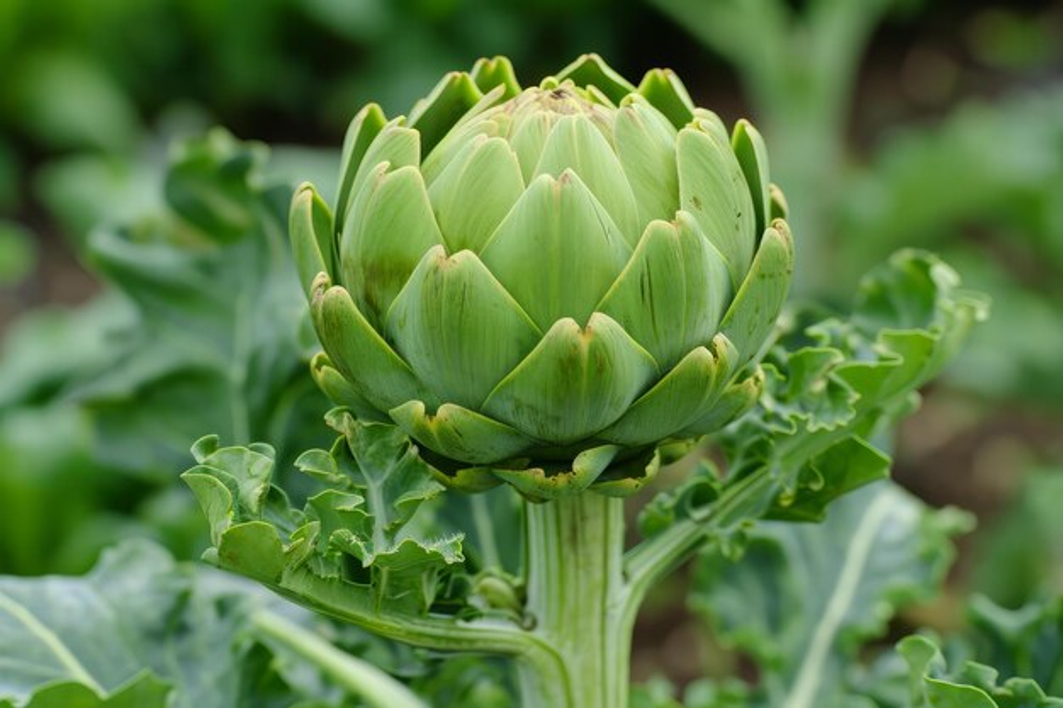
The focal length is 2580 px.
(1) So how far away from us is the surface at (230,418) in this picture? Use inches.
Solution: ~29.3 inches
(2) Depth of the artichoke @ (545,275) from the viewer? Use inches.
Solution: ~20.3 inches
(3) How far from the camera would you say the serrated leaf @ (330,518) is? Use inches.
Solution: ~21.4 inches
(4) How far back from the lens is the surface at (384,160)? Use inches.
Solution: ~21.0 inches
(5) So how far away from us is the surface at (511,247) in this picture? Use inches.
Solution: ~20.3 inches
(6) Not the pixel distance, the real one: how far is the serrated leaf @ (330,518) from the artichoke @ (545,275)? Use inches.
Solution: ~2.9 inches
